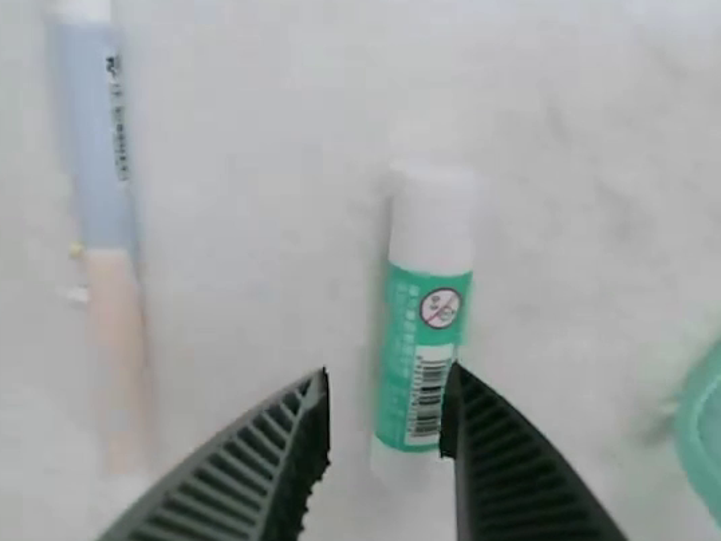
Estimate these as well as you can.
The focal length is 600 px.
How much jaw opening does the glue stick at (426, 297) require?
0.7 inches
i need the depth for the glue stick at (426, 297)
5.6 inches
